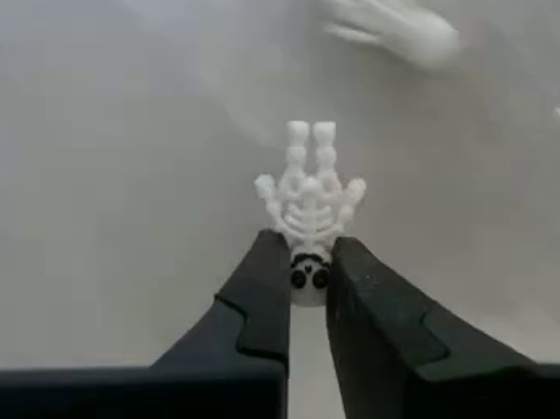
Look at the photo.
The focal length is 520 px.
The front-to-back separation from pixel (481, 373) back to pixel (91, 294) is 0.090 meters.
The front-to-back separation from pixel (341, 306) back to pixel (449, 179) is 0.027 meters.
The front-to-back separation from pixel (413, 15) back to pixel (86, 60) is 0.027 meters.
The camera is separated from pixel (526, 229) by 0.115 meters.
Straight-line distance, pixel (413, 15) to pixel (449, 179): 0.037 meters.
